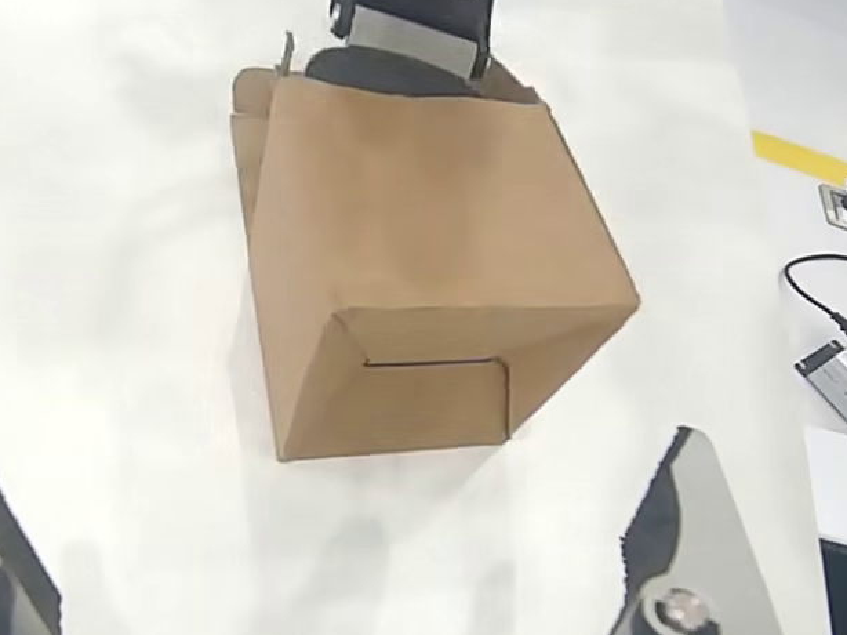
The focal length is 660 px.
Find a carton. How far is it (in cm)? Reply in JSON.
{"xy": [425, 242], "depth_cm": 16.1}
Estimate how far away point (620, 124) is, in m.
0.345
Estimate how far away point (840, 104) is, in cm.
156.3
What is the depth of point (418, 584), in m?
0.197
